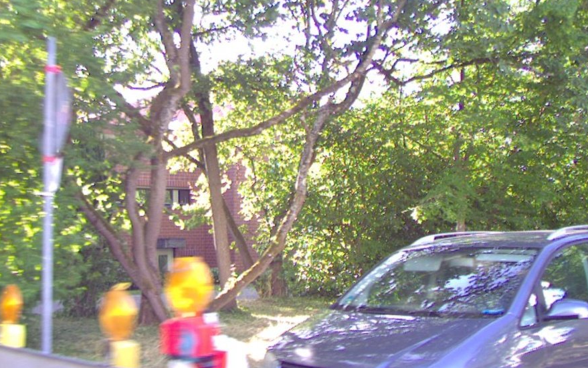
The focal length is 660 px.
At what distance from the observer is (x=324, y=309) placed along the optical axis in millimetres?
5318

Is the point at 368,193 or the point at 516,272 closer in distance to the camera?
the point at 516,272

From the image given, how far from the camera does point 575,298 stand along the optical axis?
4588mm

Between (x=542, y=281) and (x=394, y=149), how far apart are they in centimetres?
1050

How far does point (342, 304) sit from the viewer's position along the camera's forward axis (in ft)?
17.7

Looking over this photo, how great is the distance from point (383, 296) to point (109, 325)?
6.26 meters

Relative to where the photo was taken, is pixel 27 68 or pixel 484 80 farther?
pixel 484 80

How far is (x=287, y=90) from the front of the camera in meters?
14.8

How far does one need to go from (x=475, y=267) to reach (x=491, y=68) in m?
8.82

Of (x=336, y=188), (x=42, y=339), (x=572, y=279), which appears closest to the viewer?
(x=572, y=279)

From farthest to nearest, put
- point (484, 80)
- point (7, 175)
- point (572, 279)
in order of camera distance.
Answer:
point (484, 80) → point (7, 175) → point (572, 279)

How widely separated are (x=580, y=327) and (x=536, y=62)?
6.86m

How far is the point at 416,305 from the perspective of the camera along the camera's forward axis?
4954mm

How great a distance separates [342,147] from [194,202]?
3873 mm

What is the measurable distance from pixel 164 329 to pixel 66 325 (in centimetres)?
203

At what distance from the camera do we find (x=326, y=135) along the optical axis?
15.3 meters

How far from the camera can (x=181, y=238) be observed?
26.0 metres

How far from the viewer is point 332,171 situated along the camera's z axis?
53.3 feet

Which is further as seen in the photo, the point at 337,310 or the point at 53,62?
the point at 337,310

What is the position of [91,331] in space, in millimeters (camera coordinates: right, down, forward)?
(-3095, 2178, 9764)

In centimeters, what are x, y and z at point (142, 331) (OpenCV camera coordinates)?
(-222, 208, 946)

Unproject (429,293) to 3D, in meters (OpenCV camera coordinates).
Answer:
(0.97, 0.78, 5.14)

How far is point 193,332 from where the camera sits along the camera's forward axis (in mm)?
9347
